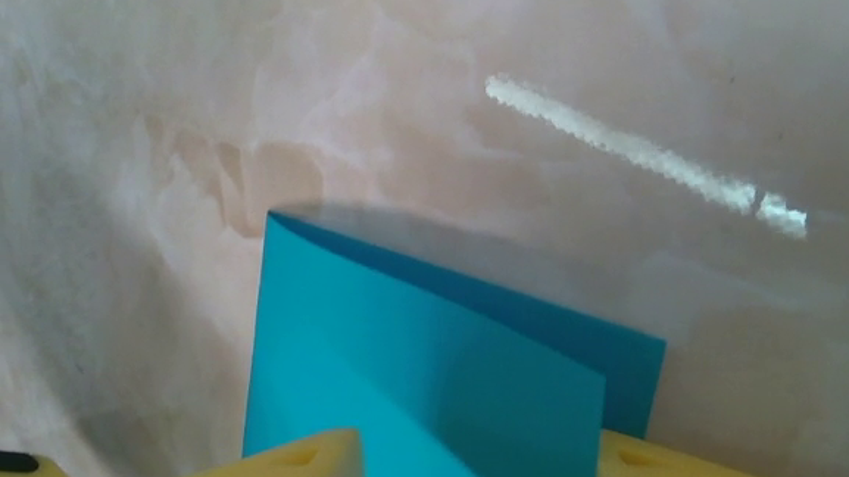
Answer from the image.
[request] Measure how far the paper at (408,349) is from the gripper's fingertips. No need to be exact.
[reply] Around 3 cm
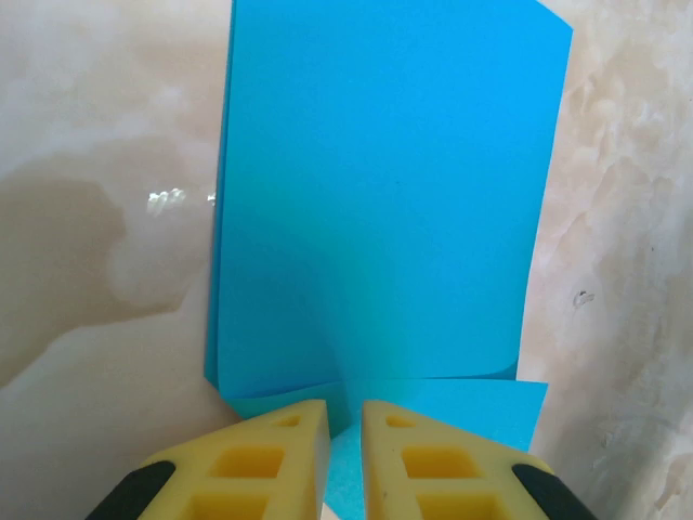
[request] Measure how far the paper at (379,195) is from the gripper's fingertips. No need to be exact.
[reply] Around 5 cm
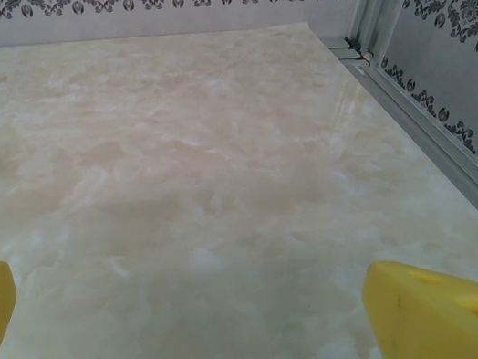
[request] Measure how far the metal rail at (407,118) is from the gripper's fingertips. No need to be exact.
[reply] Around 34 cm
